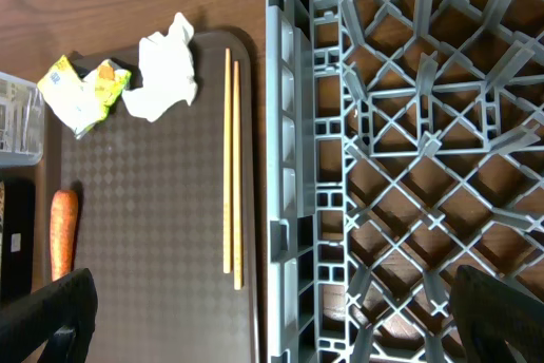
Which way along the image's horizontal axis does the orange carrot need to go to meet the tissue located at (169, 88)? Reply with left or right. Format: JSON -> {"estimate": "right"}
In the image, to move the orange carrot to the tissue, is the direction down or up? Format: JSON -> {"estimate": "up"}
